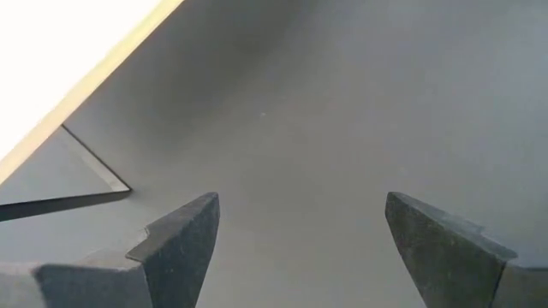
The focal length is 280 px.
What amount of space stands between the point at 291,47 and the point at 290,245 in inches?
7.27

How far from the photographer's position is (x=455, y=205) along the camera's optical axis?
263 millimetres

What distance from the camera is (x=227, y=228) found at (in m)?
0.25

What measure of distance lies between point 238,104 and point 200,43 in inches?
2.65

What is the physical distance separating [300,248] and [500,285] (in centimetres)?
20.8

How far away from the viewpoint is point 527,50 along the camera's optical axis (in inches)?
10.59

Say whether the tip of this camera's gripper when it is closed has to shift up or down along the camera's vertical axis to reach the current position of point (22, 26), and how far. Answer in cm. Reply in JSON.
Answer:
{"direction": "up", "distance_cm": 6.9}

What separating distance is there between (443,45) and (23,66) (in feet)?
1.03

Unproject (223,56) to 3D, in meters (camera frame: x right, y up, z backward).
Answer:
(-0.049, 0.093, -0.256)

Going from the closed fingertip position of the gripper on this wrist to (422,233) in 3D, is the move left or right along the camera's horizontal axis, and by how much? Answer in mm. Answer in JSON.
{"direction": "right", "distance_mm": 34}

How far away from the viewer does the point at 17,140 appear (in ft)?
0.35

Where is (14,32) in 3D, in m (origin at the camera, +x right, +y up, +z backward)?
(-0.100, 0.048, -0.106)

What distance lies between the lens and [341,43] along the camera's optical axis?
0.26 m

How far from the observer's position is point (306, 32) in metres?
0.26

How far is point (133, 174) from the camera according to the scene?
250mm

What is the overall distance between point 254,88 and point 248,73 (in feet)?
0.05

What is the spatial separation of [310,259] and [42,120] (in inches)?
8.72

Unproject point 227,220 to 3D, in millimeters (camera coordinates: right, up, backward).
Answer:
(-45, -58, -253)

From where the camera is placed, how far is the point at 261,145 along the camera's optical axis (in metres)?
0.26

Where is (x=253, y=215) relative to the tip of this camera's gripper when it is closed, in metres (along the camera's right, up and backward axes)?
(-0.031, -0.035, -0.145)

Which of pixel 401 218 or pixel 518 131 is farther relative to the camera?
pixel 518 131

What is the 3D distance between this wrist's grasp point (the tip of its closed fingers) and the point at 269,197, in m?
0.15

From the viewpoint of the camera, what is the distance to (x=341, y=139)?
0.26 meters

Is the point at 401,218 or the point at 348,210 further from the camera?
the point at 348,210

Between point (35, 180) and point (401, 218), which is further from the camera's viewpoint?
point (35, 180)
